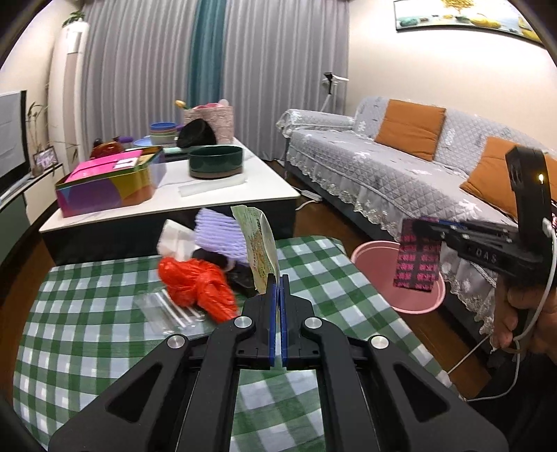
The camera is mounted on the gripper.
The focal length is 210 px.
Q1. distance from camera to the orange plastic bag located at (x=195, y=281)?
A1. Around 0.269 m.

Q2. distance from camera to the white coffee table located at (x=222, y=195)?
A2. Around 0.399 m.

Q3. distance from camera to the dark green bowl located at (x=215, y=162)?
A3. Around 0.456 m.

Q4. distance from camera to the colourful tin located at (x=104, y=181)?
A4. Around 0.298 m.

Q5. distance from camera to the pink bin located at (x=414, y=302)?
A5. Around 0.485 m.

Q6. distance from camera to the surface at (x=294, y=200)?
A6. Around 0.421 m.

